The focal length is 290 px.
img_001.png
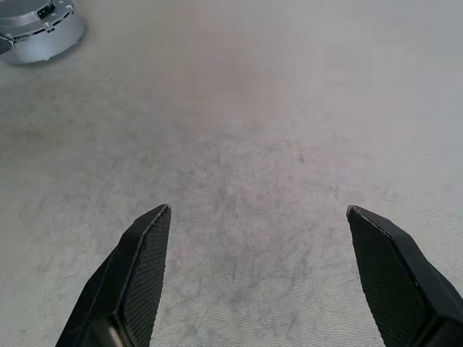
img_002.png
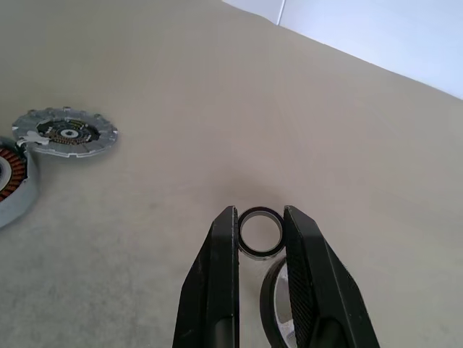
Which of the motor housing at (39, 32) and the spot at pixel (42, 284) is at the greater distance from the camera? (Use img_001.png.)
The motor housing at (39, 32)
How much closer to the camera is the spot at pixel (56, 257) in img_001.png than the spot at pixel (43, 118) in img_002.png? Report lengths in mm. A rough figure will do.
116 mm
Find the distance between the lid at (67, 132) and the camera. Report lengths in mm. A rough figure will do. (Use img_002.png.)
About 281 mm
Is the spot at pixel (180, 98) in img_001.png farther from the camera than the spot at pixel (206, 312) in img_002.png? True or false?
True
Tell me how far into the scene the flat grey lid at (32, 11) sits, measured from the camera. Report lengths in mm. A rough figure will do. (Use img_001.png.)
About 270 mm
